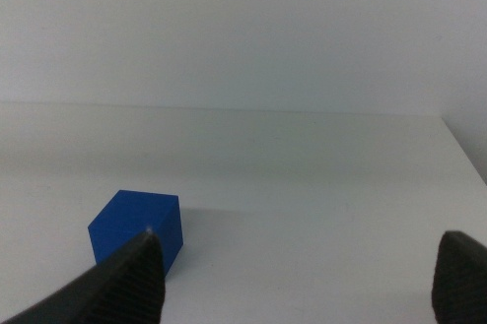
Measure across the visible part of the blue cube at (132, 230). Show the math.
Real size ≈ 7.4 cm
Endpoints: (89, 226), (181, 235)
Size in the image = sqrt((181 - 89)^2 + (235 - 226)^2) = 92 px
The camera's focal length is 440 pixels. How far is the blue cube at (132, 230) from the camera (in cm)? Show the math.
Distance from the camera = focal length * real size / size in the image = 440 * 7.4 / 92 = 35.4 cm
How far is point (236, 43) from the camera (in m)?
0.609
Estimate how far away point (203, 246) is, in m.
0.385
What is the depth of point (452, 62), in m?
0.609
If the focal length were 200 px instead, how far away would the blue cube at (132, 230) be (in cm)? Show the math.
Distance from the camera = focal length * real size / size in the image = 200 * 7.4 / 92 = 16.1 cm
